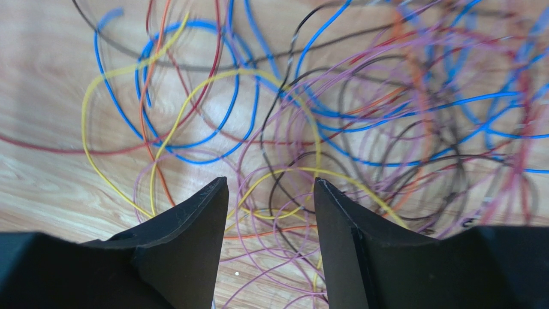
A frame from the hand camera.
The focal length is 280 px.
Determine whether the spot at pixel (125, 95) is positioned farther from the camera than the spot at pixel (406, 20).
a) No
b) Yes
b
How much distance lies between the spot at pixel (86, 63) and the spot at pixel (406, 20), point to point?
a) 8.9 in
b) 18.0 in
a
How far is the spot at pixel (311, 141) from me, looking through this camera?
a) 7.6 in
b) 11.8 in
a
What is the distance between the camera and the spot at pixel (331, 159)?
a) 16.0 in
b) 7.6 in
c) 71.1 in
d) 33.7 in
b
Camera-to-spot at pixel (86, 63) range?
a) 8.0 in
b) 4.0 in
a
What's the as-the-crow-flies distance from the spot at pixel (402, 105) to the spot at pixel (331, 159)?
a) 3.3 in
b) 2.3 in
b
